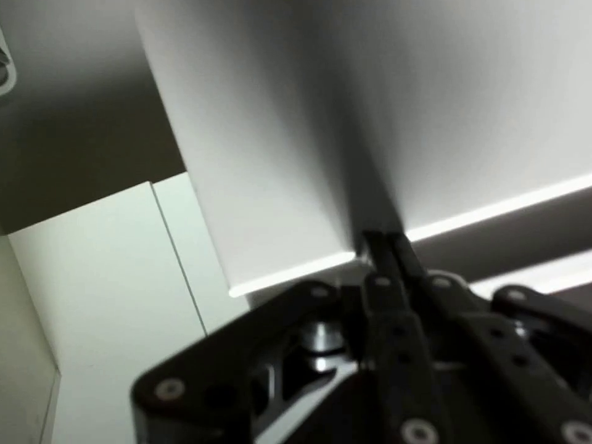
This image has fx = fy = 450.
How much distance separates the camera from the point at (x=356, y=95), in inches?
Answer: 6.5 in
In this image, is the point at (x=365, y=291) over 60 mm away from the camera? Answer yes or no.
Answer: Yes
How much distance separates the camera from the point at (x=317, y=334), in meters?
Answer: 0.120 m
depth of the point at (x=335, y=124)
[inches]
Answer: 6.6 in
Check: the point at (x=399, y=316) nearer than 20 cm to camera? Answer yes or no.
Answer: Yes
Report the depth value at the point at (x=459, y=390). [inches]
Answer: 3.6 in
